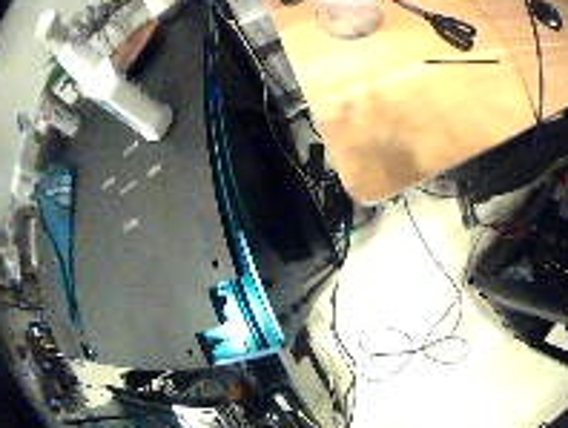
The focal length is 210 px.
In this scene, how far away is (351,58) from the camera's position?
25.0 centimetres

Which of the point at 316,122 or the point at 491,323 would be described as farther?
the point at 491,323

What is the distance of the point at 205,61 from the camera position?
34.3cm

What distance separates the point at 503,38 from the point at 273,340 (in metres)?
0.603

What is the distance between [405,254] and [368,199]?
2.710ft

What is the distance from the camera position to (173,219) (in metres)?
0.288

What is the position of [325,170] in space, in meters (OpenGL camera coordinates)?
(0.195, 0.209, -1.021)

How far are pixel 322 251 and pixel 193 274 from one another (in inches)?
27.57

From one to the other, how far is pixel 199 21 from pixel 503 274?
1.237 meters

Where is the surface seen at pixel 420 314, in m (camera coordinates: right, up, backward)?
(0.581, -0.491, -0.811)

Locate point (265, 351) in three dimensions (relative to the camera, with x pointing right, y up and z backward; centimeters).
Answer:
(-3.1, -15.5, -23.2)

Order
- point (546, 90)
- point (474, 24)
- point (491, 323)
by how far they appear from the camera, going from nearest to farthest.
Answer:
point (546, 90), point (474, 24), point (491, 323)

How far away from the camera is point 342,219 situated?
95.0cm

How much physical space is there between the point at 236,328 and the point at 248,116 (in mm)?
877

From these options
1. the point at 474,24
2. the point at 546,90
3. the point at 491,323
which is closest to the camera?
the point at 546,90

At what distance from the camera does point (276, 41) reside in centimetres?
74.0

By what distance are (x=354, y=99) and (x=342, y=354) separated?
108.4 centimetres

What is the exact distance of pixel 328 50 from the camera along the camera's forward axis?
265mm

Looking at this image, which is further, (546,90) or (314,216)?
(314,216)

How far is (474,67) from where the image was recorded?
182 millimetres

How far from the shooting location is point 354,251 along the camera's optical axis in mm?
958

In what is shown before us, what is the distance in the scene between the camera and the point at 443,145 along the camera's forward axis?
192 millimetres

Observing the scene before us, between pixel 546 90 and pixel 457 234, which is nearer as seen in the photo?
pixel 546 90
